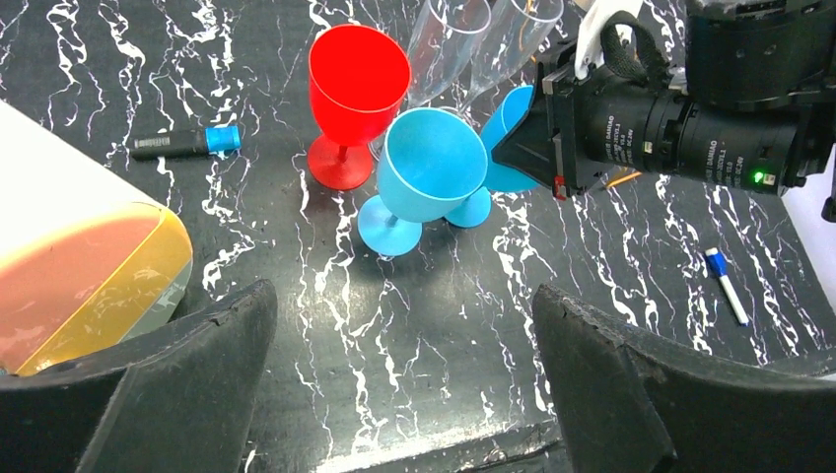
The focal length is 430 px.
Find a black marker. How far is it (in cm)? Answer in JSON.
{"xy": [181, 145], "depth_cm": 43.7}
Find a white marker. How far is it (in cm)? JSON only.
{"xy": [727, 286], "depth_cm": 58.6}
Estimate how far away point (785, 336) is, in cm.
59.6
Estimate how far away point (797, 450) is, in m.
0.052
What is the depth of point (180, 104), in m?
0.464
